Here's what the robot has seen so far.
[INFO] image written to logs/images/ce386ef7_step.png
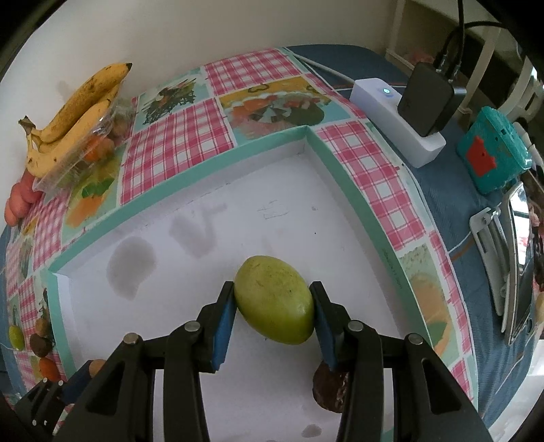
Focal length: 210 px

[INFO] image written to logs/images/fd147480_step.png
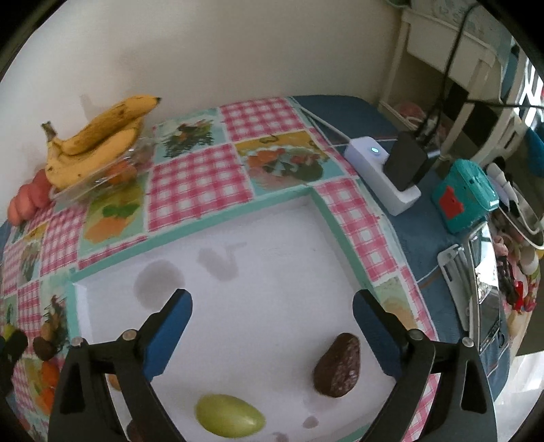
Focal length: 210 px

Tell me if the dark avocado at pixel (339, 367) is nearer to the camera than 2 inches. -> no
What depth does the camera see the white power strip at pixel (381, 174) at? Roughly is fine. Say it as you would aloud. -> eight inches
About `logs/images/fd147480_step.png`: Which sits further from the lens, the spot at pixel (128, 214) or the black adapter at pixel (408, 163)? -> the spot at pixel (128, 214)
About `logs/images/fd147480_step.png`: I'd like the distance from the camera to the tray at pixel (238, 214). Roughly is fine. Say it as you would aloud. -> seven inches
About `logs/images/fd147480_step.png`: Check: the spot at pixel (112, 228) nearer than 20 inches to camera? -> yes
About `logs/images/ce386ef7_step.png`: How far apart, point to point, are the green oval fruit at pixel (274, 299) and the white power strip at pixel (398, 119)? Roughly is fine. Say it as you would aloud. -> seven inches
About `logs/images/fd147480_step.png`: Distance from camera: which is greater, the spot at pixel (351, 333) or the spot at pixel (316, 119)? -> the spot at pixel (316, 119)
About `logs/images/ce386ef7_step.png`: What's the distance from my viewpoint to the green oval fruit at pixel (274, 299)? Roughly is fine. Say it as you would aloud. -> three inches
